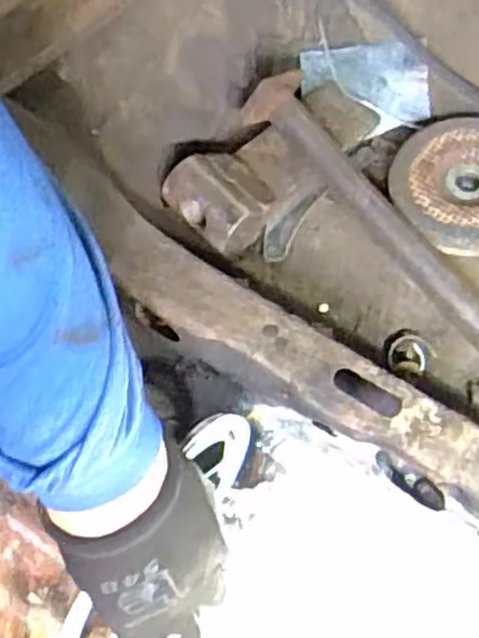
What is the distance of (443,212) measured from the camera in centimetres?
52.6

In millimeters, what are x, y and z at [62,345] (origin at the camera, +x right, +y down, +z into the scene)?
(-71, 11, 314)

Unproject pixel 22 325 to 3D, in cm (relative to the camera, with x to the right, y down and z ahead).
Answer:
(-8.1, 0.2, 29.2)

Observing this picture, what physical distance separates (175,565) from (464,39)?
1.307 feet

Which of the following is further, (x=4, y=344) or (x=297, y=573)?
(x=297, y=573)

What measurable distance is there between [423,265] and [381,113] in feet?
0.41

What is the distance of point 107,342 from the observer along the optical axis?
34.6 cm

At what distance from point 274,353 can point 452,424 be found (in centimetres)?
10.5

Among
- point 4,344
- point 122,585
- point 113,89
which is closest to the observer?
point 4,344

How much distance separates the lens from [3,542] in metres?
0.53

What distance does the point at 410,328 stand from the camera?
52.6 cm

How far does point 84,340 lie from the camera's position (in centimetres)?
32.6

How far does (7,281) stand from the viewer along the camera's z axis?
27.5 centimetres

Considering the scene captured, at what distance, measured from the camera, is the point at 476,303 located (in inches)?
19.92

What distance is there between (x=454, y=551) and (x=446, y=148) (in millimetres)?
258

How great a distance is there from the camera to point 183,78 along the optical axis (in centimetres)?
52.7

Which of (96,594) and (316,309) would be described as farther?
(316,309)

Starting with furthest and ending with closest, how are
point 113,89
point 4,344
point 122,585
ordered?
1. point 113,89
2. point 122,585
3. point 4,344

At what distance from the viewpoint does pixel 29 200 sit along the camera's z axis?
280 mm

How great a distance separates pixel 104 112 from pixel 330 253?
17.9cm

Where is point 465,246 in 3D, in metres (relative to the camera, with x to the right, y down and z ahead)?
(0.141, -0.045, 0.520)

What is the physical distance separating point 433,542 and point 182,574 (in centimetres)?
17.3
